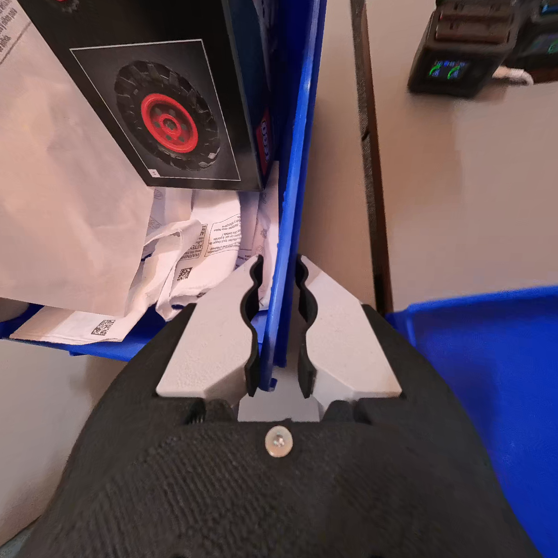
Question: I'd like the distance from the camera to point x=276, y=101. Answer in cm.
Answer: 18.1

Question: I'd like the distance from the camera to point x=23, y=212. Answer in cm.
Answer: 12.3

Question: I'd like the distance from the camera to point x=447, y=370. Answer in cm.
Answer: 23.0

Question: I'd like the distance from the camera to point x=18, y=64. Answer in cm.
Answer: 11.9

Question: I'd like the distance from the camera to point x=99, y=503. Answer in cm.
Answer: 4.1

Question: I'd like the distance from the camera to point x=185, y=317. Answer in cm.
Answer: 8.7

